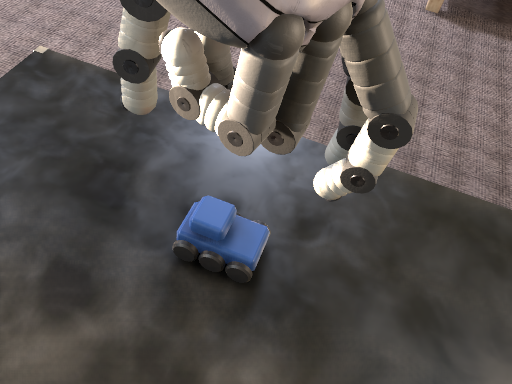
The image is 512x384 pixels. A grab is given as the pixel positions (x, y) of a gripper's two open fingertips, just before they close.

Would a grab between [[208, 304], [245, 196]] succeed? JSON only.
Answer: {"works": true}

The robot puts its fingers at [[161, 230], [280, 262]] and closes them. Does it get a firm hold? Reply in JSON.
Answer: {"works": true}

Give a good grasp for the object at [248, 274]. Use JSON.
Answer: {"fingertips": [[202, 281], [237, 212]]}

